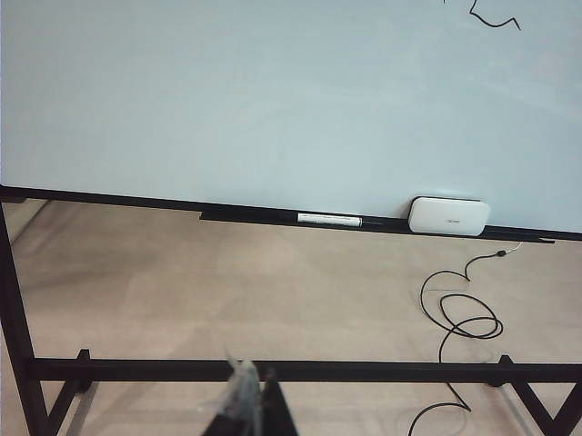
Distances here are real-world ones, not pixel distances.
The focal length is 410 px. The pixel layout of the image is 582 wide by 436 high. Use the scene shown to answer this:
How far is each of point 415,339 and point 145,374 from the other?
960 millimetres

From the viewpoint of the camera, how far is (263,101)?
0.592 metres

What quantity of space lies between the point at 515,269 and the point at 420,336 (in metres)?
0.790

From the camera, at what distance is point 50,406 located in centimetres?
106.3

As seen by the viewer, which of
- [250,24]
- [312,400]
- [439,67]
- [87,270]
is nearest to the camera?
[250,24]

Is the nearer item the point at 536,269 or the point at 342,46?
the point at 342,46

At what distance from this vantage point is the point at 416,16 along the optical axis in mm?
558

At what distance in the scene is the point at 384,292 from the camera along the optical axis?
5.504 ft

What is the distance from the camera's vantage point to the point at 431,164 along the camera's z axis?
2.171 feet

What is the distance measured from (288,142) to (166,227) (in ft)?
4.773

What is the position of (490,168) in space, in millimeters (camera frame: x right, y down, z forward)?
(312, -82, 674)

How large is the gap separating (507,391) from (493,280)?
0.660 m

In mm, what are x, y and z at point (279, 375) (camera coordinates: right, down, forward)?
(-39, 321, 848)

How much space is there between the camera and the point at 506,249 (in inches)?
83.80

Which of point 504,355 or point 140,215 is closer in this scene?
point 504,355

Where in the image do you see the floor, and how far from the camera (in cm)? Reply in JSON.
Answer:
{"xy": [228, 291], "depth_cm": 157.6}

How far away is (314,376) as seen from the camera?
856 mm

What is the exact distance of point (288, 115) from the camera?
605mm
